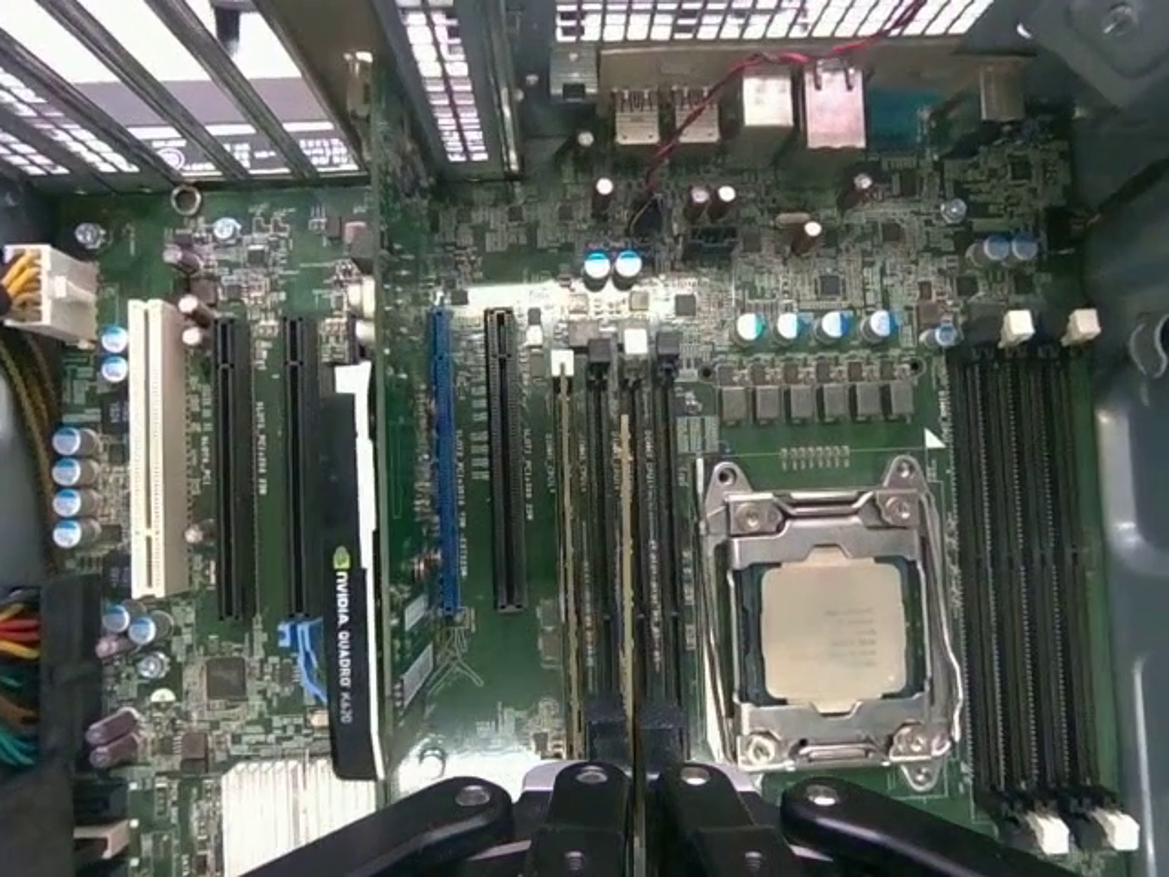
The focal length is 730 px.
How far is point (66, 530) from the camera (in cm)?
20.9
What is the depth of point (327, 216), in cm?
22.4
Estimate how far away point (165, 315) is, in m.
0.209
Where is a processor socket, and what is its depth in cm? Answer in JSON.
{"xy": [837, 675], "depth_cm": 21.5}
